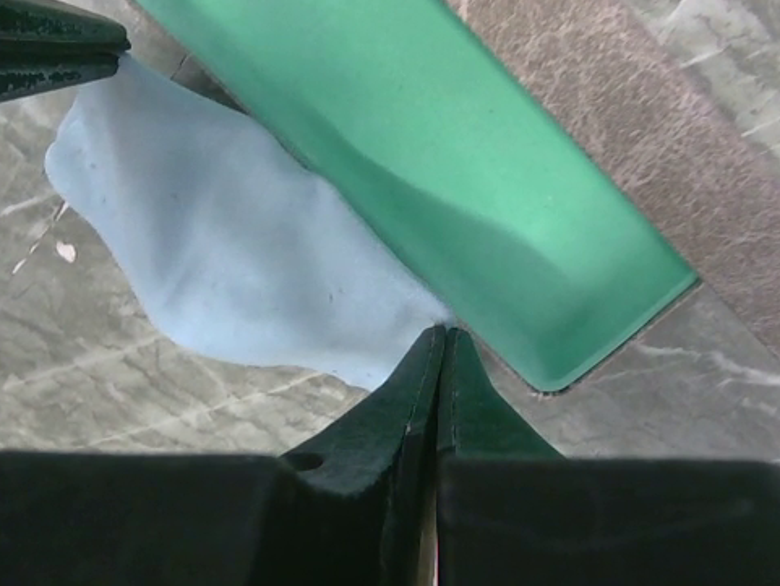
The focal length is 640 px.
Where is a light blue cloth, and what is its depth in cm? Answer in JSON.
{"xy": [245, 257], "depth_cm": 16.5}
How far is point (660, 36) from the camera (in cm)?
16.2
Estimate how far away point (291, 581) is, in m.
0.037
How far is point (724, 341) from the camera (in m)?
0.185
